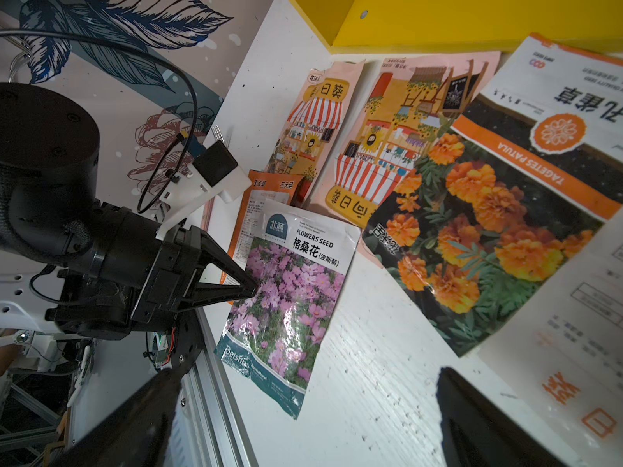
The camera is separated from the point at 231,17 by 53.9 centimeters.
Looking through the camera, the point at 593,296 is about 13.7 centimeters away.
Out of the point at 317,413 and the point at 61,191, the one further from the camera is the point at 317,413.
